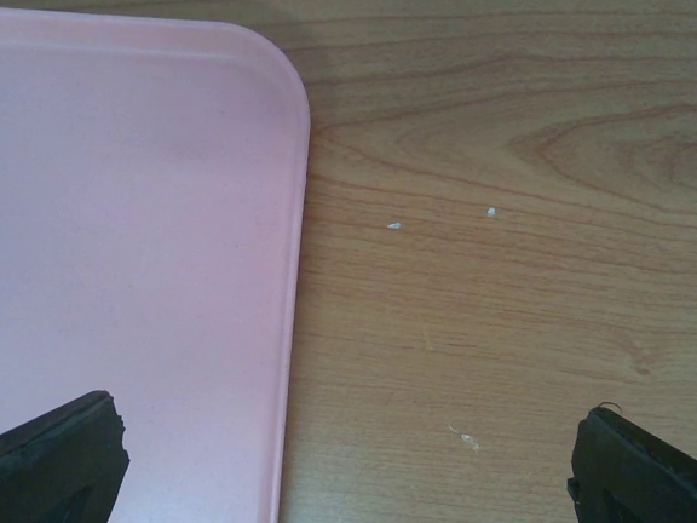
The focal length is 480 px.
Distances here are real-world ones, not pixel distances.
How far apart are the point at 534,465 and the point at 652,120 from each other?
13.3 centimetres

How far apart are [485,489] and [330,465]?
5.9 centimetres

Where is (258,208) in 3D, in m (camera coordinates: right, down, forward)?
(-0.033, -0.019, 0.175)

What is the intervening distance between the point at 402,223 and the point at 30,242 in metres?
0.141

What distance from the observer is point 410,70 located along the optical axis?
6.79 inches

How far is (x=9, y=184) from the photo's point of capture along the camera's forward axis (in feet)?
0.586

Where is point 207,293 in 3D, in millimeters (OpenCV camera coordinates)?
(-53, 12, 177)

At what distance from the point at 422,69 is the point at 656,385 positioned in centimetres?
14.4

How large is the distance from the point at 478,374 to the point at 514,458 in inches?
1.35

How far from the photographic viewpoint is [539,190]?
0.172 m

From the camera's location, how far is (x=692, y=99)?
169 mm

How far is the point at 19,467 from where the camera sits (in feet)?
0.214

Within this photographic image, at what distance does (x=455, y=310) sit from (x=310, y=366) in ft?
0.189

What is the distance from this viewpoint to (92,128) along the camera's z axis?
0.579 ft

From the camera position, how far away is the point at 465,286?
0.572 feet

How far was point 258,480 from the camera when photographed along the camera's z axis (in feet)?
0.584

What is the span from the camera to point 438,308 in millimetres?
175

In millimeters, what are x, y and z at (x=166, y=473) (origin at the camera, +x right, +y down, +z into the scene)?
(-70, 81, 180)
